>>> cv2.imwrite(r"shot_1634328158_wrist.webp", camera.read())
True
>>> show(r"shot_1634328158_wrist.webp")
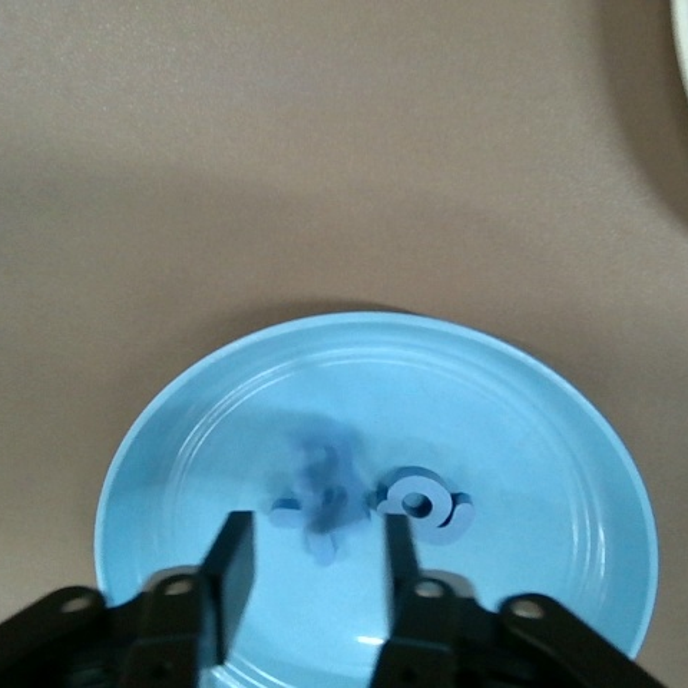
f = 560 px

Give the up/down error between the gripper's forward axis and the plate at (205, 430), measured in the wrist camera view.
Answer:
up 1.2 inches
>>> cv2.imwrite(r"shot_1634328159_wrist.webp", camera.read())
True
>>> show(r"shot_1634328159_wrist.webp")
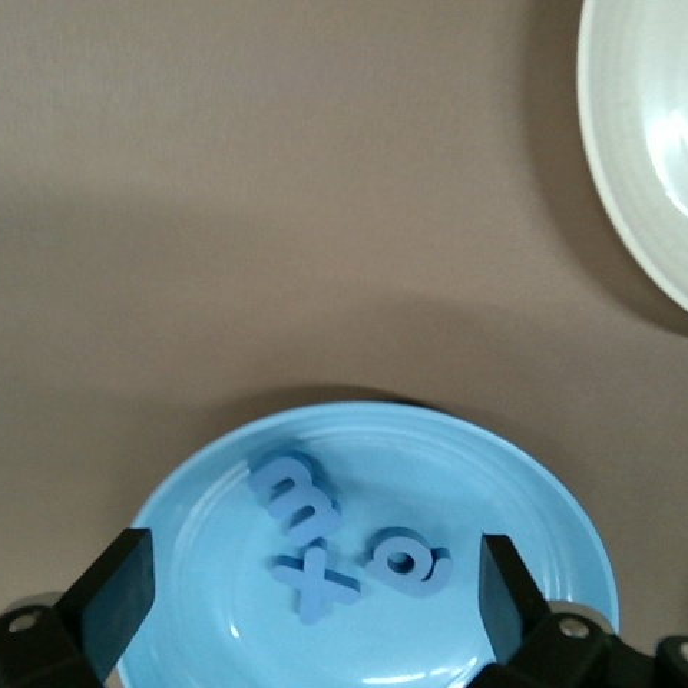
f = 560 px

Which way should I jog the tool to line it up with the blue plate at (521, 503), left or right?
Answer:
right
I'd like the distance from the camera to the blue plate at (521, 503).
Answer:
8.5 inches
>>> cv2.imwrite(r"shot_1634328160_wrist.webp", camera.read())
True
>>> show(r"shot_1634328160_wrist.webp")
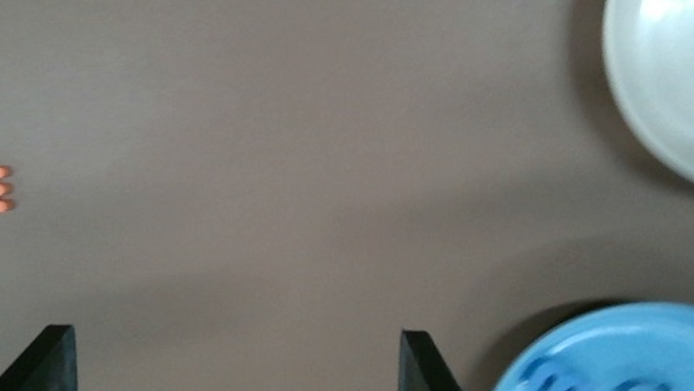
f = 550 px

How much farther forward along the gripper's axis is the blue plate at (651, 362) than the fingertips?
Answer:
6.7 inches
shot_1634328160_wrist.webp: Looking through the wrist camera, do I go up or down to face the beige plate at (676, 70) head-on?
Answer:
up
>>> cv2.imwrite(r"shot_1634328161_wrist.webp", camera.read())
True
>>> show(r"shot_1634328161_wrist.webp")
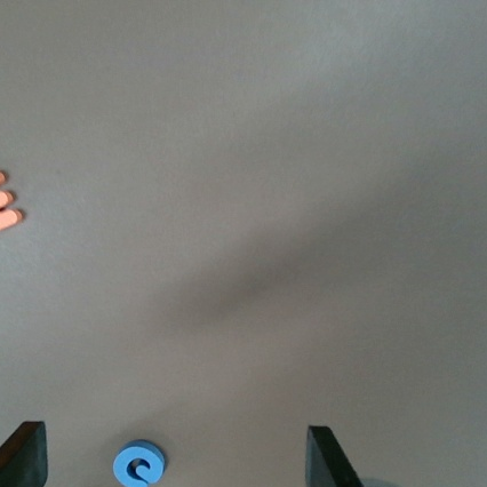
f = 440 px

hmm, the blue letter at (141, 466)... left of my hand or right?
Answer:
left
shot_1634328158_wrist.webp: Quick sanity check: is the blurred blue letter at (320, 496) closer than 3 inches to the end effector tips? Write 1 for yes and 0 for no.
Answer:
1
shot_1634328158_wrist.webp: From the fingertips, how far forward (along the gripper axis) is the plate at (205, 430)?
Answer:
1.5 inches
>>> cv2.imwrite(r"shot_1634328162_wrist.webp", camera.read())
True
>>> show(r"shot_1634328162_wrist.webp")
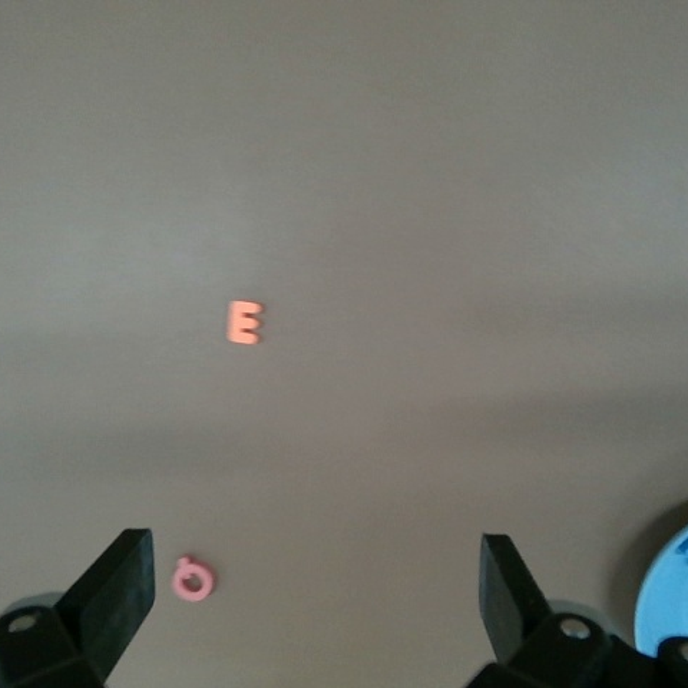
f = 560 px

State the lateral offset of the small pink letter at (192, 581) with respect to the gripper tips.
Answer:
left 4.8 inches
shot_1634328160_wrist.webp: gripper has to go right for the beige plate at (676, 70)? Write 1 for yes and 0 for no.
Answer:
1
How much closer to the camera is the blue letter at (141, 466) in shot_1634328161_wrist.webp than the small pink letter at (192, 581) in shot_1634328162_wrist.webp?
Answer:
6.8 inches
